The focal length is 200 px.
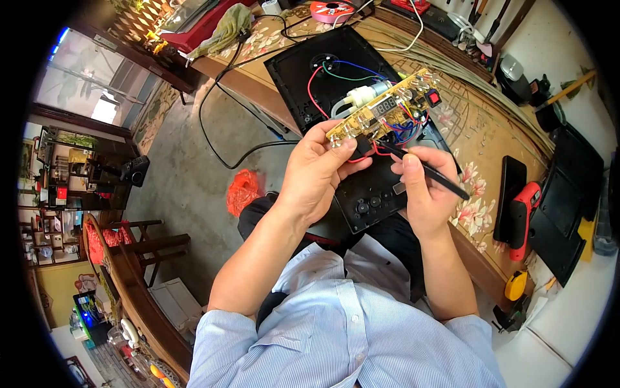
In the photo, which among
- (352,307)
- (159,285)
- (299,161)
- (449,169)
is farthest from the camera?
(159,285)

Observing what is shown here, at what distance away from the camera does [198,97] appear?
1.245 m

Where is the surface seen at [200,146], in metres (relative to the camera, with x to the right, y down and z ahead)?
(-0.891, -0.377, 1.227)

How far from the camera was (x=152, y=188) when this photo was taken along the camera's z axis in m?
1.287

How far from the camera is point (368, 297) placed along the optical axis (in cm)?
27.1

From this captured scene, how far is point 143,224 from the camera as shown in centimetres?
107.4

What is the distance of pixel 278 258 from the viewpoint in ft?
0.823

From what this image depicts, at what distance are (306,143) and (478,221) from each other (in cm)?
32.2

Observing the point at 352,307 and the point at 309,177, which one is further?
the point at 352,307

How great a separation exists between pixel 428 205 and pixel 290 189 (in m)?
0.155

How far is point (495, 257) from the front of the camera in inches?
10.35

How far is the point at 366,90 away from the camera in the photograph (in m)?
0.257

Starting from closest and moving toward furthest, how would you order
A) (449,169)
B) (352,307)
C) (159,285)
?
(449,169) < (352,307) < (159,285)

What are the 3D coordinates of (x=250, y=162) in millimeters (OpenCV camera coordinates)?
(-419, -210, 1105)

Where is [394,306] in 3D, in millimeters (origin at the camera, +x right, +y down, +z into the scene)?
(113, 169, 262)

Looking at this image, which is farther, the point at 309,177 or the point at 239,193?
the point at 239,193

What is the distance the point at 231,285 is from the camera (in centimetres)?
24.3

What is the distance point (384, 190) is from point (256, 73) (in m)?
0.356

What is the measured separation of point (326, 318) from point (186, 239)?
137.1cm

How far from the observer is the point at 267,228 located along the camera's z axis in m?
0.231

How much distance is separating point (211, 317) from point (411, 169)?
334 millimetres

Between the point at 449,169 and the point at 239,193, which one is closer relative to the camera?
the point at 449,169

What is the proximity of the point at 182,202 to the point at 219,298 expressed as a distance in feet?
4.423
